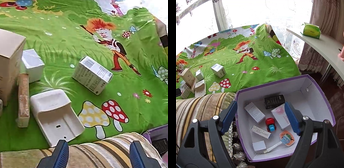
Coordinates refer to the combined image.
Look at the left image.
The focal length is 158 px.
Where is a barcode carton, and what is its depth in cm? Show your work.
Location: (92, 78)
Endpoints: (77, 65), (106, 85)
Size in the image = √((106 - 77)² + (85 - 65)²) = 35 px
Real size ≈ 6.7 cm
Depth = focal length × real size / size in the image = 158 × 6.7 / 35 = 30.2 cm
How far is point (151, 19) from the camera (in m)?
0.521
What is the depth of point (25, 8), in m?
0.395
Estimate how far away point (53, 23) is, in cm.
41.6
